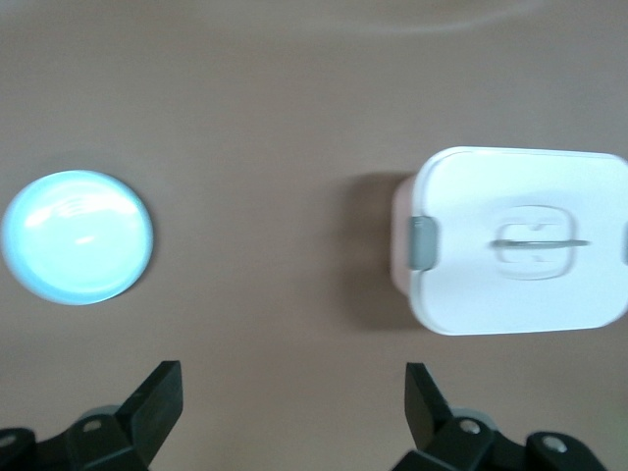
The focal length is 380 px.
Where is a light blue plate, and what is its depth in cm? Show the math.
Location: (77, 228)
Edges: (77, 171), (77, 304)
Apparent size = 304 - 171 = 133 px
True size ≈ 18.6 cm
Depth = focal length * true size / apparent size = 380 * 18.6 / 133 = 53.1 cm
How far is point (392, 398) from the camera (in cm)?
64.0
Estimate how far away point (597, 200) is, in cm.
50.0
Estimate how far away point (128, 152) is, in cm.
53.8
